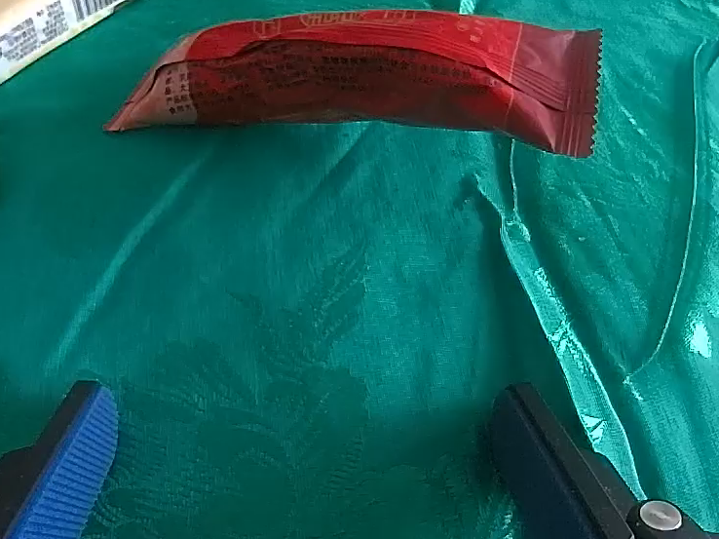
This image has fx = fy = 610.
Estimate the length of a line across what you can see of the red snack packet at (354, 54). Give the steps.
Physical size ≈ 2.6 cm
Opposite edges: (351, 121), (357, 11)
Size in the image = √((357 - 351)² + (121 - 11)²) = 110 px
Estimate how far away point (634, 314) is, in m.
0.13
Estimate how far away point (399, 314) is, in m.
0.13
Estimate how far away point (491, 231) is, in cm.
14.2
